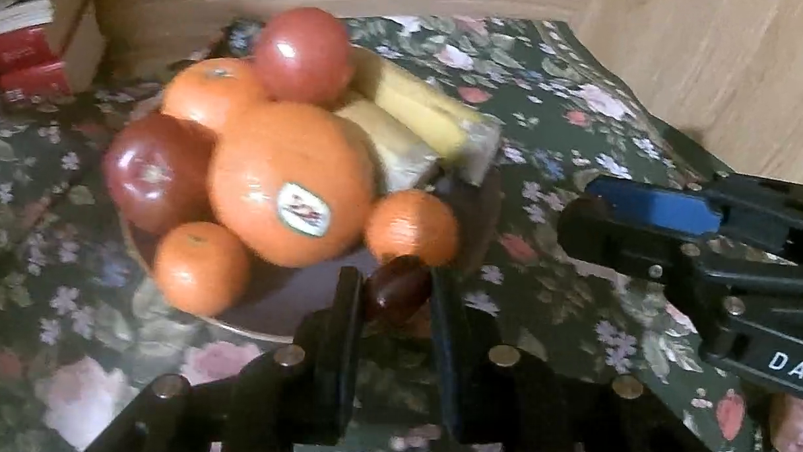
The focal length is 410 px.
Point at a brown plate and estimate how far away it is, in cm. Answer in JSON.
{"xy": [283, 295], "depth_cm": 15.4}
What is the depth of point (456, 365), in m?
0.078
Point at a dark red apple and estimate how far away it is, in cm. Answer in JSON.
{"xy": [154, 164], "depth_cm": 13.6}
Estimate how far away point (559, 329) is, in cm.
17.1
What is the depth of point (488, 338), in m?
0.087
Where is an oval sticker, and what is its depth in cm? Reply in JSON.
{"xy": [301, 209], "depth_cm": 13.6}
